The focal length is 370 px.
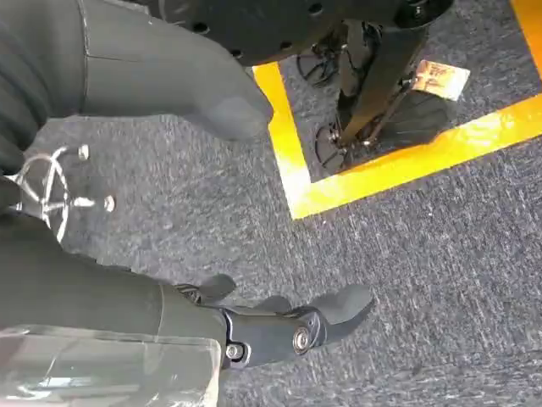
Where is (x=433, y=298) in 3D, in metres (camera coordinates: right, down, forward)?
(0.274, 0.160, 0.613)

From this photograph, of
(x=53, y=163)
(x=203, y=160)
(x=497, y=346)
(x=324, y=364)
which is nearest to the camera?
(x=497, y=346)

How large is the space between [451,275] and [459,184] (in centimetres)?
15.4

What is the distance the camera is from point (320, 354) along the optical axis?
696mm

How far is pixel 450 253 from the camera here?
0.61 m

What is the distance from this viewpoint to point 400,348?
63.0 cm

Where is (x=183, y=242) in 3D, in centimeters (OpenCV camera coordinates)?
(-21.1, 9.5, 88.6)

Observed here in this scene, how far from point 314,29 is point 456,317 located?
0.54 m

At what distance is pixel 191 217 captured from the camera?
2.895 ft

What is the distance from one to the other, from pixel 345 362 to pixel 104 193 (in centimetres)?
78.0

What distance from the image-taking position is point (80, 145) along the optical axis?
1.11 meters

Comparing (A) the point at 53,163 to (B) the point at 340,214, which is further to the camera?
(A) the point at 53,163

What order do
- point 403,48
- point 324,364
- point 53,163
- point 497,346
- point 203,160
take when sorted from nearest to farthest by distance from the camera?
point 403,48 < point 497,346 < point 324,364 < point 203,160 < point 53,163

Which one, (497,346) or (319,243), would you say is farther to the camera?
(319,243)

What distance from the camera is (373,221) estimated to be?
2.208 feet

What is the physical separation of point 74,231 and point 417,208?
3.127 ft

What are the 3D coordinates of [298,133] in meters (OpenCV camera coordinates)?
(0.057, -0.146, 0.765)

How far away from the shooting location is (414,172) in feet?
2.12

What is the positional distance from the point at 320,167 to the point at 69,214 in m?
0.80

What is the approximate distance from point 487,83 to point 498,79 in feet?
0.06

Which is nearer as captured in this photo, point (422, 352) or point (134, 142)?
point (422, 352)

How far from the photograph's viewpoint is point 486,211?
1.927 ft

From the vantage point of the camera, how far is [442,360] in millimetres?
596
